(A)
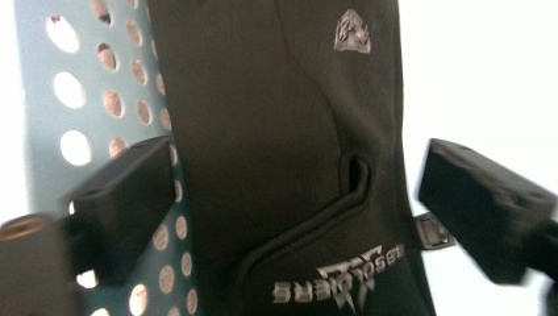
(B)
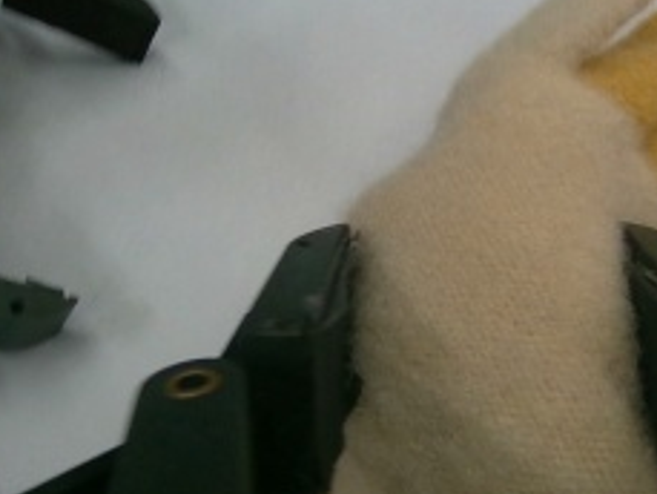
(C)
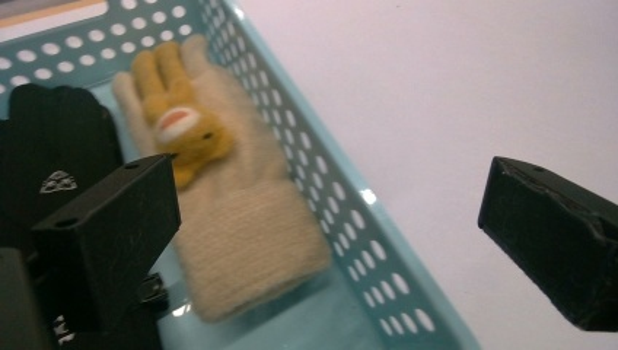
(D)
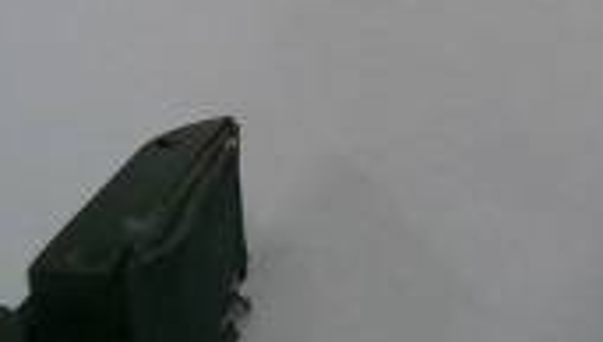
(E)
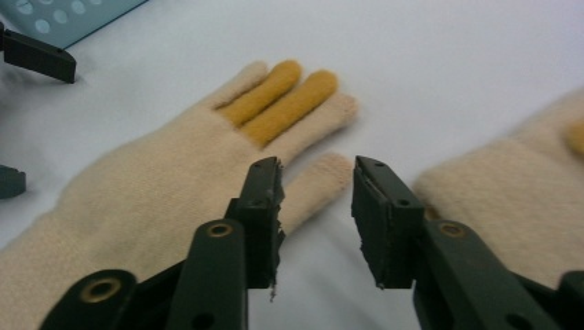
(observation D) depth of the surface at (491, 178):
0.109 metres
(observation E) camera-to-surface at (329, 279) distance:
0.123 metres
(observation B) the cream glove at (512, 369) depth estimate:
0.078 metres
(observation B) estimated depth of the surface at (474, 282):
0.084 metres
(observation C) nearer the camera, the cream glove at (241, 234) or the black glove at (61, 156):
the cream glove
